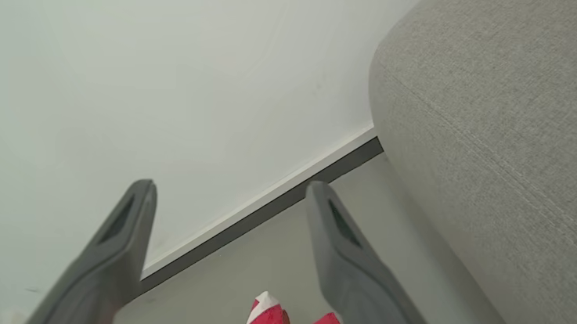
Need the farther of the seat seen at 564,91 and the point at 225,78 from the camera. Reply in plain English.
The point at 225,78, by depth.
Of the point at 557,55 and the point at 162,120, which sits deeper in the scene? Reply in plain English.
Looks like the point at 162,120.
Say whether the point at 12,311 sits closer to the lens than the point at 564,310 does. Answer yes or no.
no
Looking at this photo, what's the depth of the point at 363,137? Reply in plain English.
Looks like 0.789 meters.
